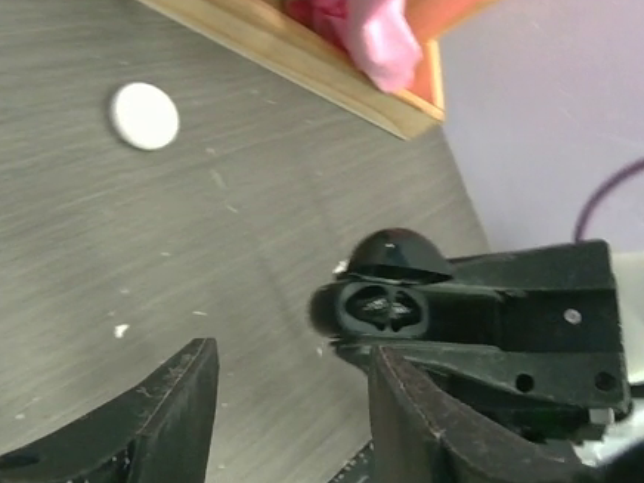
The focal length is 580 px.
> Tell me the distance from the viewpoint to the spot at pixel (117, 126).
41.5 centimeters
> Would you say the spot at pixel (535, 191) lies more than 110 centimeters from where the camera is? True or false?
false
> what depth is the spot at pixel (473, 55) at
74.7 centimeters
